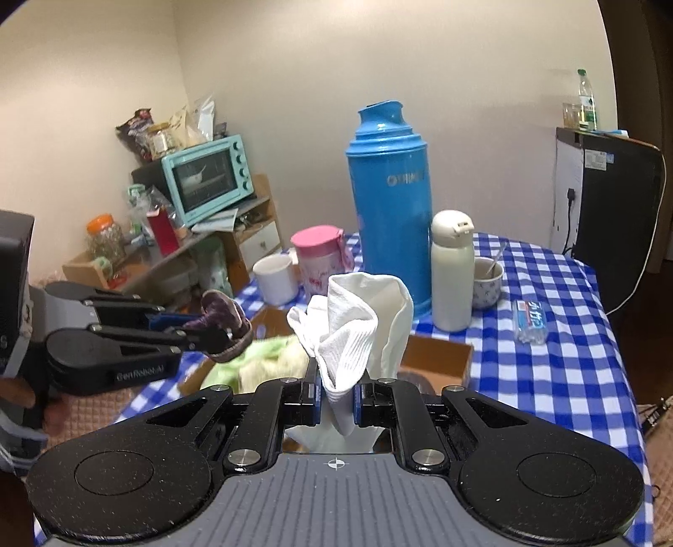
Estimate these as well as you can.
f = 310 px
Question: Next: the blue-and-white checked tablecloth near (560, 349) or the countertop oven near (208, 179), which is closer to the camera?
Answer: I'd say the blue-and-white checked tablecloth.

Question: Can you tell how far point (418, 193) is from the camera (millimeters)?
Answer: Depth: 436 mm.

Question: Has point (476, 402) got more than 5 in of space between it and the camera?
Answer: Nope

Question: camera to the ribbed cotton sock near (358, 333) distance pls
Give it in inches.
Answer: That's 4.9 in.

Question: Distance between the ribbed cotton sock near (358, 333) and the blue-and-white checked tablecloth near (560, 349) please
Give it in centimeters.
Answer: About 44.0 cm, straight-line.

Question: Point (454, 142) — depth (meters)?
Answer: Maybe 0.983 m.

